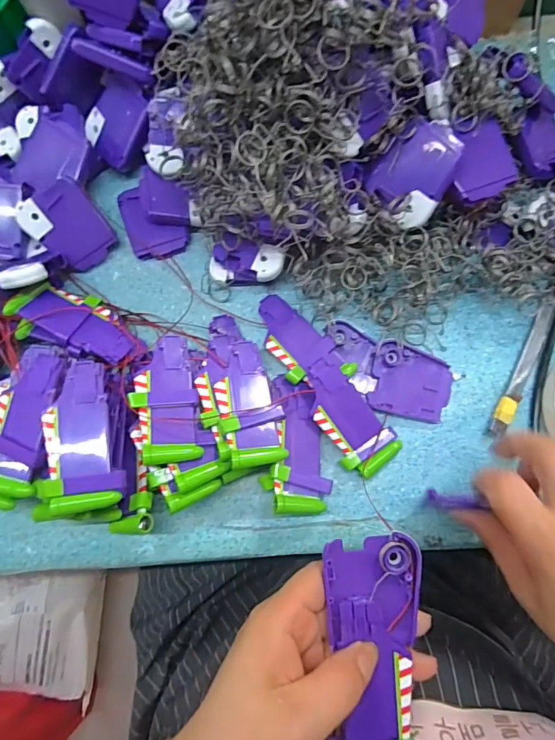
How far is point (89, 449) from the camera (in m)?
0.260
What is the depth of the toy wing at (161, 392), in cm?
29.2
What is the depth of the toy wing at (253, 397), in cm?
29.9
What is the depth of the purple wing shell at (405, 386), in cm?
32.0
